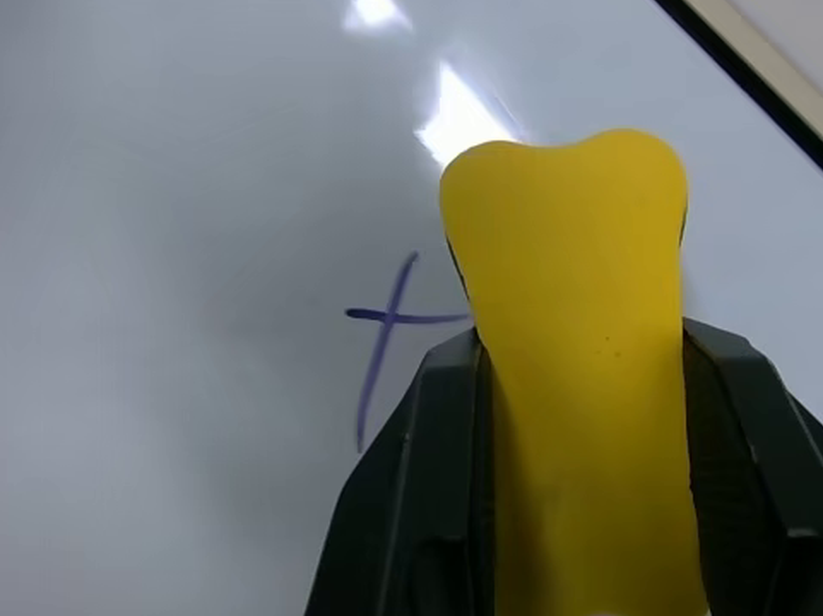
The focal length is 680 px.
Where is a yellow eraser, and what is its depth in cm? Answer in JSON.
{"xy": [565, 233], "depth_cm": 9.3}
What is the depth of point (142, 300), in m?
0.14
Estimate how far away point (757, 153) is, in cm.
13.7
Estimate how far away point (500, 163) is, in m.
0.09
